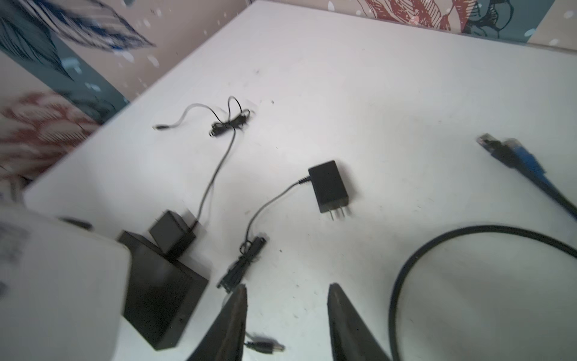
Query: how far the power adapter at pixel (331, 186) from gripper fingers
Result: 15.3 cm
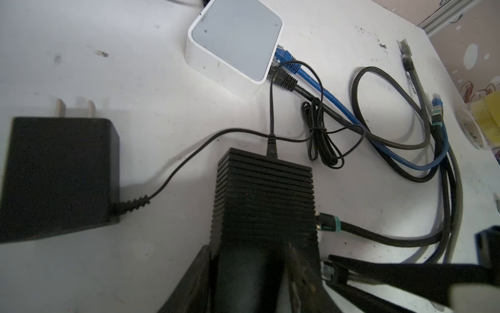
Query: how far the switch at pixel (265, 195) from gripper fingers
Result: 3.2 cm
